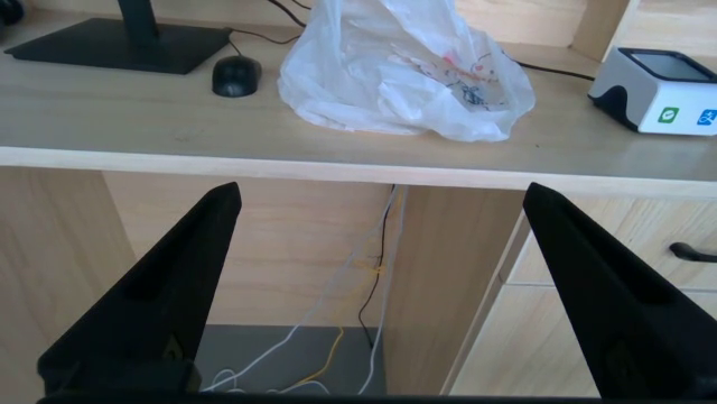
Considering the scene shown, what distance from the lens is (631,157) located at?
1.187 ft

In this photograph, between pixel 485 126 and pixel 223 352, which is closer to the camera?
pixel 485 126

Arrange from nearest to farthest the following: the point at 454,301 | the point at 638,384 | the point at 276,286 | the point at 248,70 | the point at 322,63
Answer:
the point at 638,384, the point at 322,63, the point at 248,70, the point at 454,301, the point at 276,286

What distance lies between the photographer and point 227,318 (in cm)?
121.3

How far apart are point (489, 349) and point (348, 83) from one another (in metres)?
0.40

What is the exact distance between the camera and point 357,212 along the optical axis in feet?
3.06

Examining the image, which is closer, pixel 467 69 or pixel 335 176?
pixel 335 176

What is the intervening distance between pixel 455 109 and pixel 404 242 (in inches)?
23.22

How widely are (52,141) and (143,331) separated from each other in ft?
1.10

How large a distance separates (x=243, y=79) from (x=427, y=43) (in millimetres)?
269

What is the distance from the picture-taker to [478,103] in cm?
42.4

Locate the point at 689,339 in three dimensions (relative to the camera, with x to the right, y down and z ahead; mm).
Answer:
(64, 24, 69)

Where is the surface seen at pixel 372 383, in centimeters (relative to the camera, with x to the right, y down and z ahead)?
(5.6, 51.6, 109.0)

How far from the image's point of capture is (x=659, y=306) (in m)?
0.08

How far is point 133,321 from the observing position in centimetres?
7.1

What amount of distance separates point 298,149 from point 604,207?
0.30 m

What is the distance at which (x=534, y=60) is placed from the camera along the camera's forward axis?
0.63 metres

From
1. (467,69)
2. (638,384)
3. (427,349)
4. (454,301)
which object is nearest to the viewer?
(638,384)

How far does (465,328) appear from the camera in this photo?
0.51 metres

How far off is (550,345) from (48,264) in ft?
2.99

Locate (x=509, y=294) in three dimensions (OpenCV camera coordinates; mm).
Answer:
(184, 100, 432)

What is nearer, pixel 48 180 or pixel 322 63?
pixel 322 63

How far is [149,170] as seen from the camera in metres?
0.31
